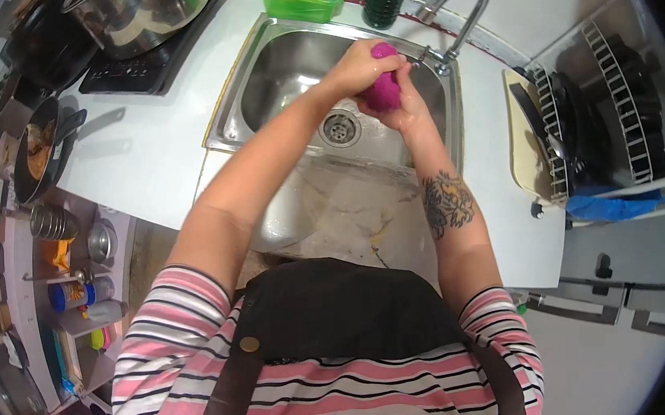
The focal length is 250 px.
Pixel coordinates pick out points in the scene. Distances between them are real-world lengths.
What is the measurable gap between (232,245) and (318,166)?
0.208 metres

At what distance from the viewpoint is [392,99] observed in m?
0.319

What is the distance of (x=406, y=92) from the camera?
0.318m

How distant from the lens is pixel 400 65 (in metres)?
0.271

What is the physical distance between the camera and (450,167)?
322mm

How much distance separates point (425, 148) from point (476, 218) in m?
0.122

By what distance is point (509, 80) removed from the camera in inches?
17.81

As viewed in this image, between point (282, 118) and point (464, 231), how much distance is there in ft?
0.868

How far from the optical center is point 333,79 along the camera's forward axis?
0.895 ft

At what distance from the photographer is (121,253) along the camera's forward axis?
101.0 centimetres

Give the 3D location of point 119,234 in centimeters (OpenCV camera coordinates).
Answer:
(-122.3, 16.8, 103.5)

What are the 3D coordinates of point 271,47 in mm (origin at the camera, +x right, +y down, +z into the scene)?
(-119, -327, 419)

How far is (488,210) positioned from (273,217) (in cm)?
41.9

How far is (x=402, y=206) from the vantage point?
0.403 m

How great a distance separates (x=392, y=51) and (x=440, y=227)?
0.244 m

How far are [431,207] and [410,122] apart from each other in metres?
0.129

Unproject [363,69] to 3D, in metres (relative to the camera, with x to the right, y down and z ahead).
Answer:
(0.040, -0.167, 0.267)

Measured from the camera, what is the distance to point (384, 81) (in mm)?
294
